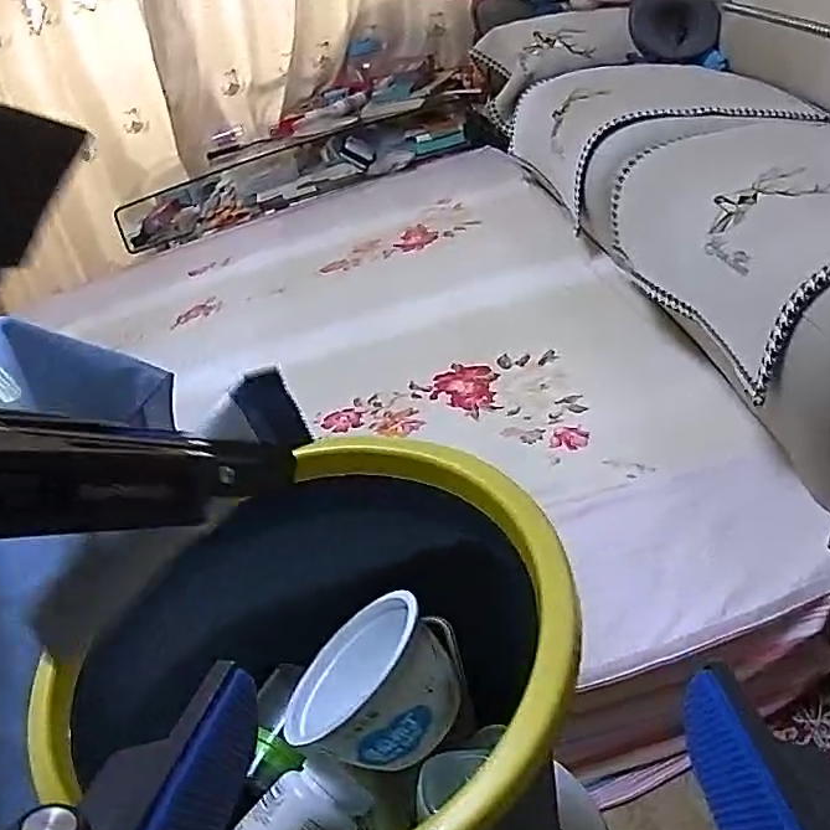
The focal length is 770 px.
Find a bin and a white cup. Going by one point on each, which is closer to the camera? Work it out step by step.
Bin: pixel (369, 520), depth ≈ 38.2 cm
White cup: pixel (376, 700), depth ≈ 32.8 cm
Depths: 32.8 < 38.2
Closer: white cup
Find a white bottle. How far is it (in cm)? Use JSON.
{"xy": [307, 818], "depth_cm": 33.5}
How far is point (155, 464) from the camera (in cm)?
17.7
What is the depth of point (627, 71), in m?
1.619
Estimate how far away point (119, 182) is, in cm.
256.7
